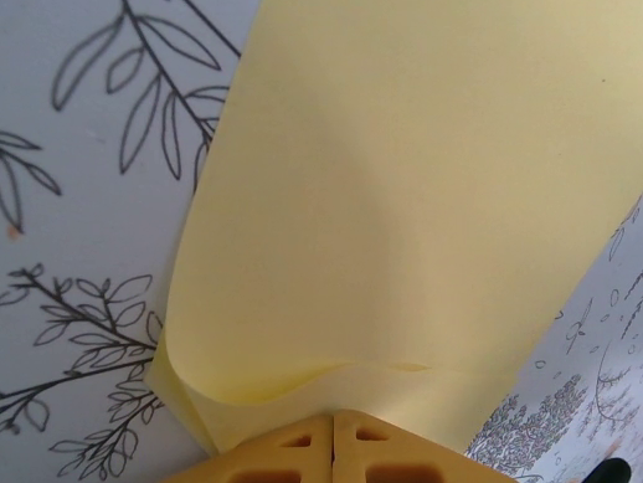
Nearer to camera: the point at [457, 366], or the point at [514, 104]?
point at [514, 104]
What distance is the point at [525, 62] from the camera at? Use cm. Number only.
7.8
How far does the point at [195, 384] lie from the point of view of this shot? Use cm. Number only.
6.8
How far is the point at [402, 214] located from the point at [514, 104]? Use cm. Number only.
2.7
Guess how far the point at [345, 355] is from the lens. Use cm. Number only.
8.5
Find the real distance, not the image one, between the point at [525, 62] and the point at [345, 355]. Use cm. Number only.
5.7
